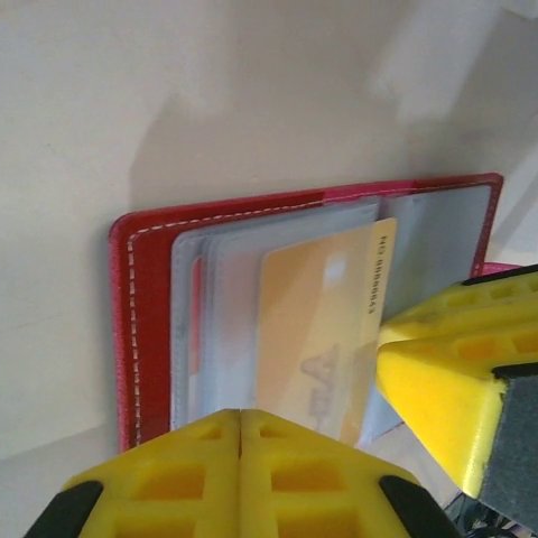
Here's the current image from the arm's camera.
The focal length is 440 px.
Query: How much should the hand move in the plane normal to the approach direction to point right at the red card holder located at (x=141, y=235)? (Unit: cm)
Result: The gripper should go 1.9 cm left and 4.1 cm up.
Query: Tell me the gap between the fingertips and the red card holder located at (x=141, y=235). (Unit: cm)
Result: 4.6 cm, roughly.
